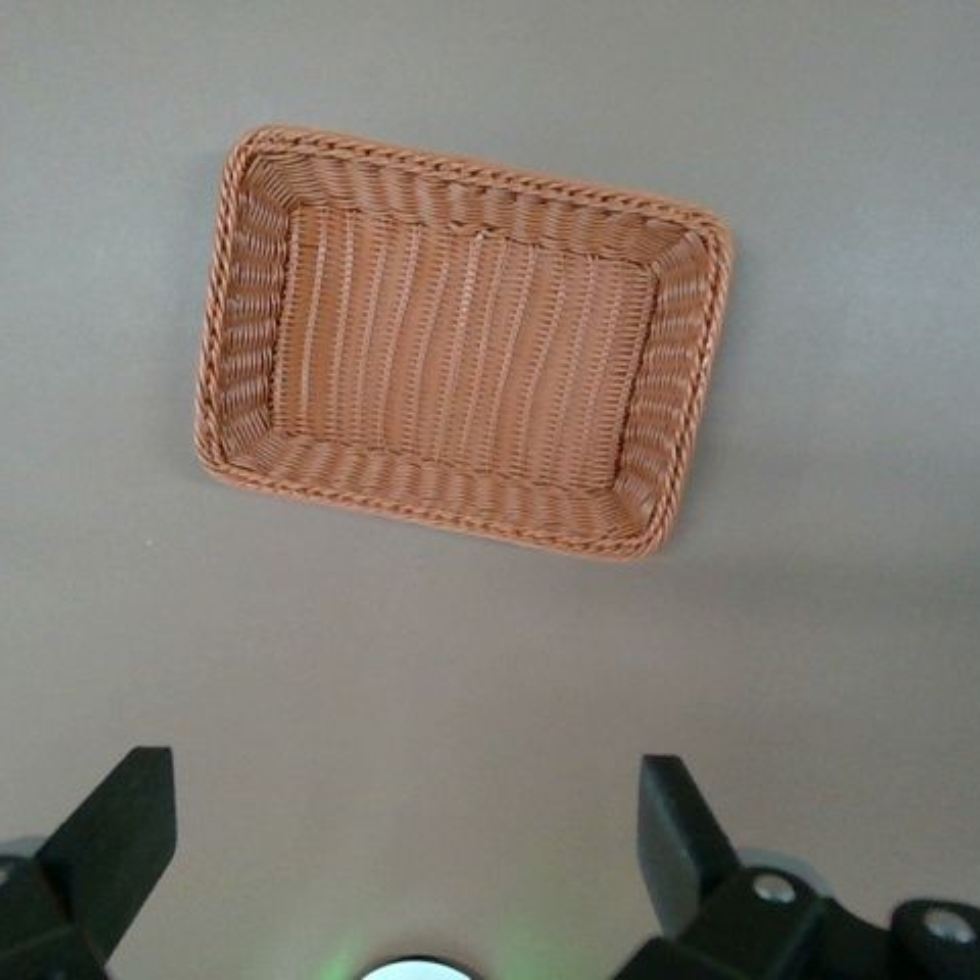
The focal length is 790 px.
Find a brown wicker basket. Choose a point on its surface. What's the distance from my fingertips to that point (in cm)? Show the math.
Where the fingertips would meet: pixel (408, 797), depth ≈ 16.4 cm
Brown wicker basket: pixel (466, 346), depth ≈ 59.3 cm
Ahead = object depth − fingertip depth = 59.3 − 16.4 = 42.9 cm
Right of the fingertips ≈ 1.7 cm
Down from the fingertips ≈ -17.7 cm
Total distance = √(ahead² + right² + down²) = √(42.9² + 1.7² + (-17.7)²) = 46.4 cm
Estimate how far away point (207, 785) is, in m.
0.676
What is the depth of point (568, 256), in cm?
57.6
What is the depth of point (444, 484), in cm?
59.1
